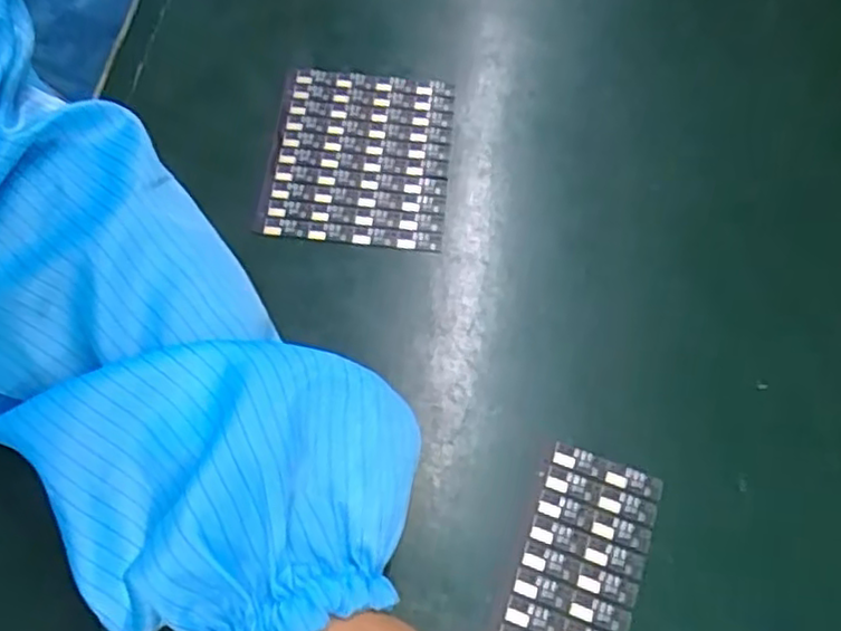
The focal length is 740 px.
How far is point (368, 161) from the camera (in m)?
0.342
